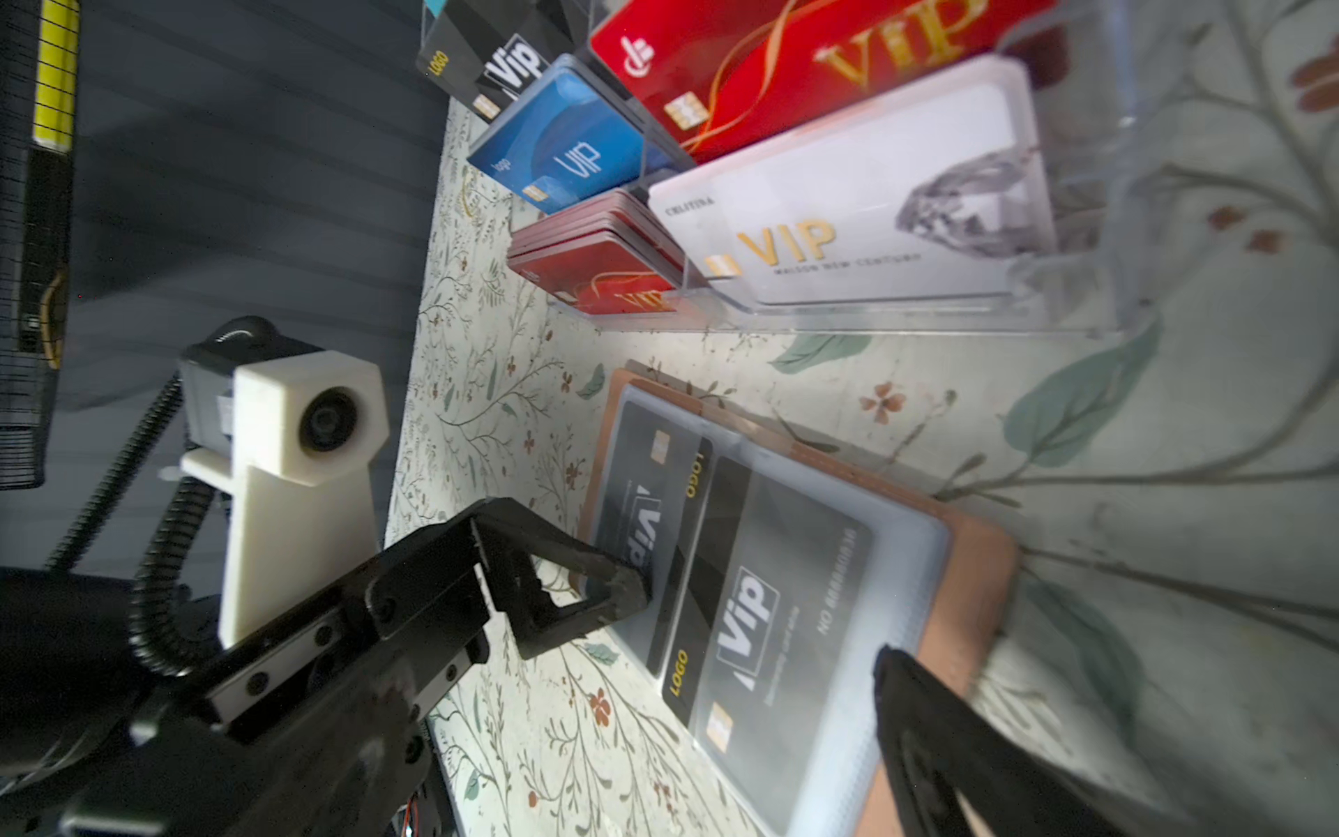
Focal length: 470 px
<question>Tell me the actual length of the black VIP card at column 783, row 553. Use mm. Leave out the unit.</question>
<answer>85</answer>
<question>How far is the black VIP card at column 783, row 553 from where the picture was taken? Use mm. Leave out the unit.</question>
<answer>133</answer>
